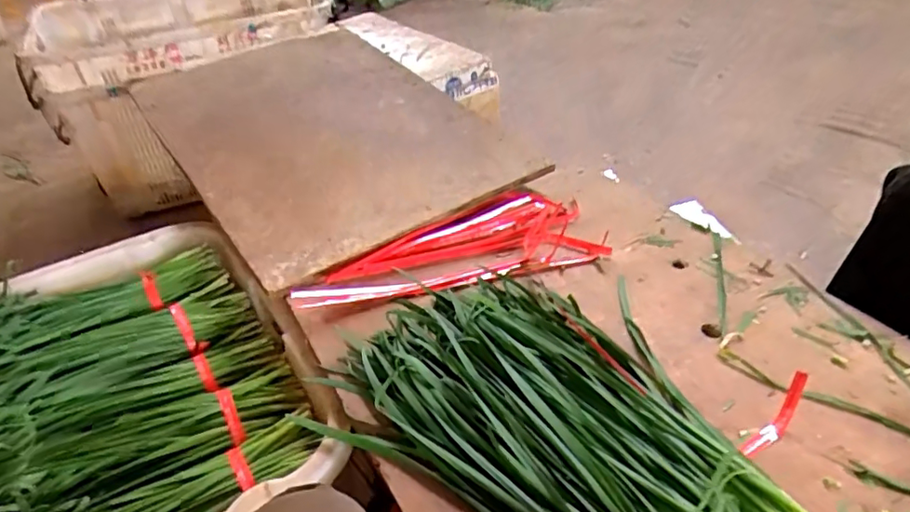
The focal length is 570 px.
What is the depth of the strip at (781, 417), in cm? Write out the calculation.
Endpoints: (808, 376), (747, 457)
True size ≈ 8.4 cm
Apparent size = √((808 − 747)² + (457 − 376)²) = 101 px
Distance = focal length × true size ÷ apparent size = 570 × 8.4 ÷ 101 = 47.4 cm
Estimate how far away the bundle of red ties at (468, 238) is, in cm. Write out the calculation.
Endpoints: (286, 295), (606, 234)
True size ≈ 39.5 cm
Apparent size = √((606 − 286)² + (295 − 234)²) = 326 px
Distance = focal length × true size ÷ apparent size = 570 × 39.5 ÷ 326 = 69.1 cm
